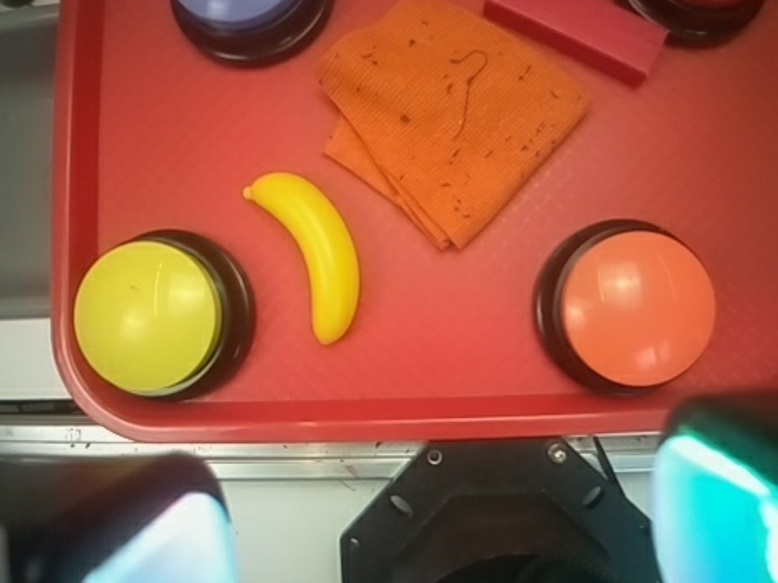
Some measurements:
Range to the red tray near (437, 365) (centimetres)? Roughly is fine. 28 cm
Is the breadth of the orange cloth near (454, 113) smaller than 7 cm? Nope
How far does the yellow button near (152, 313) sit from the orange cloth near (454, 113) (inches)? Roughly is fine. 7 in
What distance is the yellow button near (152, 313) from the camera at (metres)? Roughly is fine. 0.24 m
